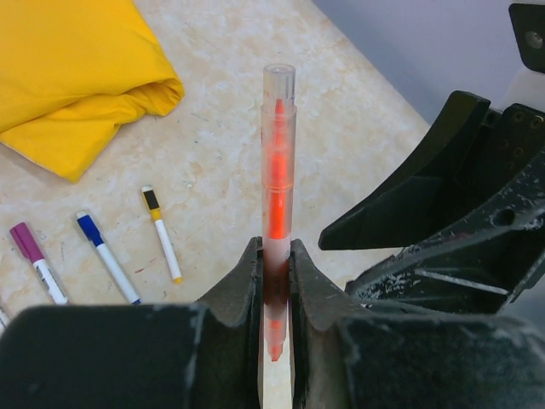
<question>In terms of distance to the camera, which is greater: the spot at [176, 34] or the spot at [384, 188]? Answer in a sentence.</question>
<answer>The farther one is the spot at [176, 34].</answer>
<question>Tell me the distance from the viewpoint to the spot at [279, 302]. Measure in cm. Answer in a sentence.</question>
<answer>I'd estimate 13.1 centimeters.</answer>
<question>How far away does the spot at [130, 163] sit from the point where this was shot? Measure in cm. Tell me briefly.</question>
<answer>About 38.1 centimeters from the camera.</answer>
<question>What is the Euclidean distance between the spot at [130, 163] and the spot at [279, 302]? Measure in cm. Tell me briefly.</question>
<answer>Around 31.4 centimeters.</answer>
